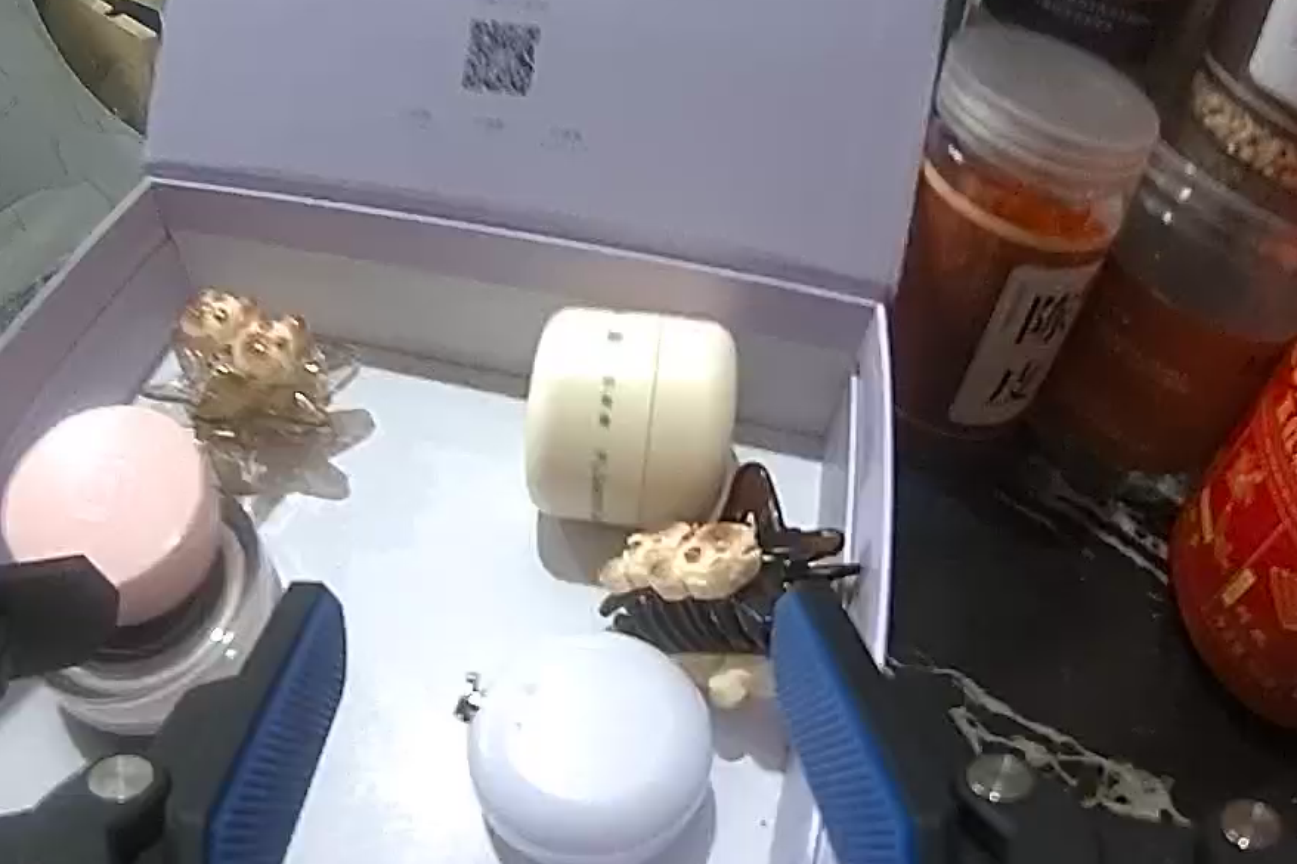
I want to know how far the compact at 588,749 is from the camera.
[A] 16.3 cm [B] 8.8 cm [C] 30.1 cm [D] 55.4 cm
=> A
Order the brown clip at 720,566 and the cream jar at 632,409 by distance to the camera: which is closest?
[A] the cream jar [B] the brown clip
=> B
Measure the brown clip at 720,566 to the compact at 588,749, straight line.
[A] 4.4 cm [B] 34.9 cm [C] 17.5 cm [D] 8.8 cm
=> A
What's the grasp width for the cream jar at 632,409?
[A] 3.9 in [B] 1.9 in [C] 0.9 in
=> B
